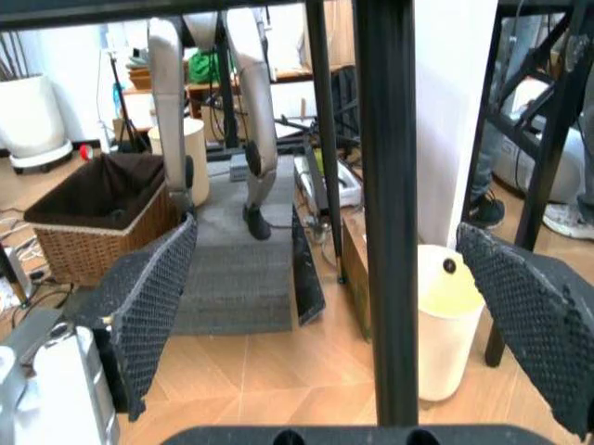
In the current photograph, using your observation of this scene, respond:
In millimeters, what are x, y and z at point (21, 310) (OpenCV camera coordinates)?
(-1087, 257, 1178)

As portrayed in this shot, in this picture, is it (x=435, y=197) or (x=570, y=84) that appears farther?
(x=435, y=197)

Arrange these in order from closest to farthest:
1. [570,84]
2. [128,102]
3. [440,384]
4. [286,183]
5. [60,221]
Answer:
[570,84] → [440,384] → [60,221] → [286,183] → [128,102]

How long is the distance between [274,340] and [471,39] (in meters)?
0.84

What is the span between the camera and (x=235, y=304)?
39.33 inches

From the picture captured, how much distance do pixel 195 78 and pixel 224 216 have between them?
1201 mm

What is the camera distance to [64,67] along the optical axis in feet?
7.81

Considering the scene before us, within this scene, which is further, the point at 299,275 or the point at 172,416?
the point at 299,275

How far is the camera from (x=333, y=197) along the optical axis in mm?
1037

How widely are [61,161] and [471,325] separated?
2.90 m

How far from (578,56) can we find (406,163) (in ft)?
1.94

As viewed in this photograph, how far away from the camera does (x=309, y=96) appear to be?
2.27 m

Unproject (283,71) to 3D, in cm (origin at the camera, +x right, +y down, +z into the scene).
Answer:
(-8.8, -86.7, 227.2)

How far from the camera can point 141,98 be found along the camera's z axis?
2192 mm

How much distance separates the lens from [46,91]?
2.23 meters

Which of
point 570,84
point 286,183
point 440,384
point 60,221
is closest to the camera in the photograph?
point 570,84

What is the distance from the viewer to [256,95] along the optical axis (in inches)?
37.83

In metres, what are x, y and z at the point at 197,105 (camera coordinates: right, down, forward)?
(-0.711, -0.648, 2.172)

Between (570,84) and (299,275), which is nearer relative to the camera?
(570,84)

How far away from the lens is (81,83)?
242.5 centimetres

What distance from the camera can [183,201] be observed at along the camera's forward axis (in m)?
1.11

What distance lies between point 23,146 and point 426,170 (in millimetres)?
2726

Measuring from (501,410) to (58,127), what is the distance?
3.02 metres
